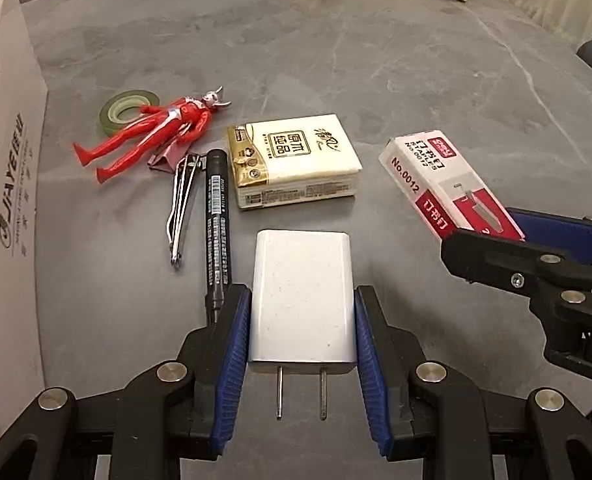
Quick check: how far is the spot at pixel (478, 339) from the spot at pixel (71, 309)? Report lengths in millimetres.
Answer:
228 millimetres
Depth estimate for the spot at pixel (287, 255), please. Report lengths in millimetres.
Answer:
122 millimetres
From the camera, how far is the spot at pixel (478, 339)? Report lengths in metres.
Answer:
0.20 metres
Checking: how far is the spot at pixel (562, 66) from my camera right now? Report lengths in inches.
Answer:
15 inches
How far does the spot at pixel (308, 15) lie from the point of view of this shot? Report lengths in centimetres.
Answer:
39 centimetres
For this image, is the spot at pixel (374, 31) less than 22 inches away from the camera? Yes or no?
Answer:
Yes
